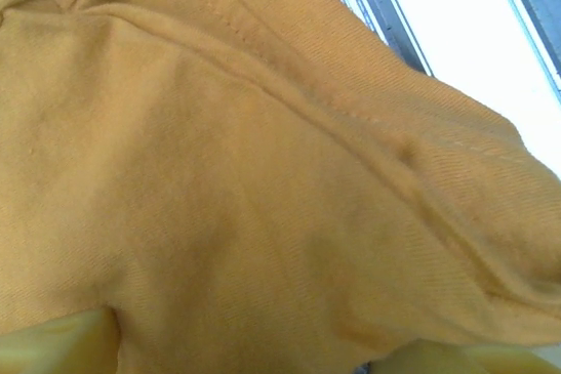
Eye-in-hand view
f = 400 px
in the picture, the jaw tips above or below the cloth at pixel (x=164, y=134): below
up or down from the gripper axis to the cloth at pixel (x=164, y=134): up
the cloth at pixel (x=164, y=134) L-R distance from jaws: left 1.9 cm
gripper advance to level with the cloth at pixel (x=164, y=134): 1.5 cm
